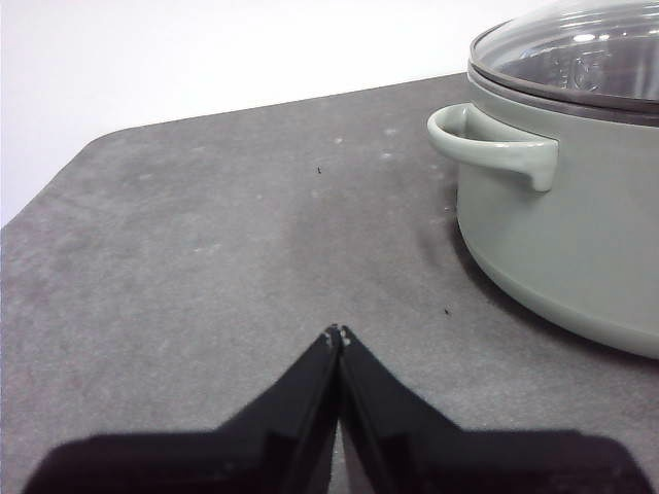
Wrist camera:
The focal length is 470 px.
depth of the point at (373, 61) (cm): 76.0
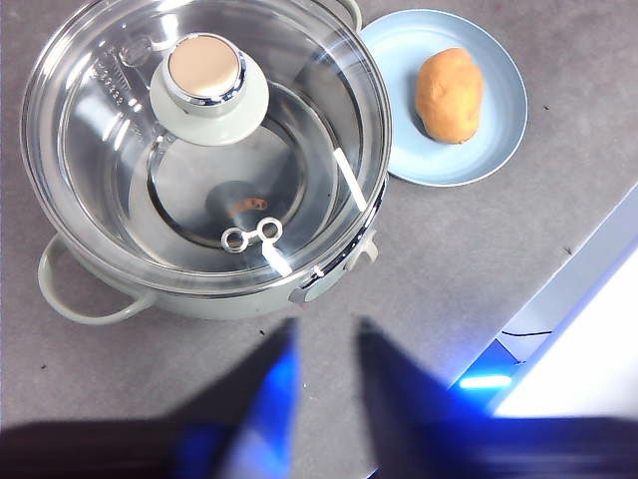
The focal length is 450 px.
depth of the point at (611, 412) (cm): 43.5
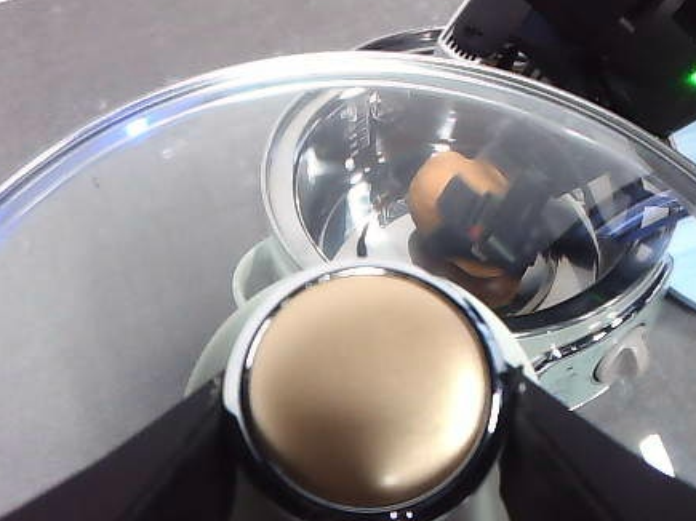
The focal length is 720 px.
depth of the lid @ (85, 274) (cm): 50.5
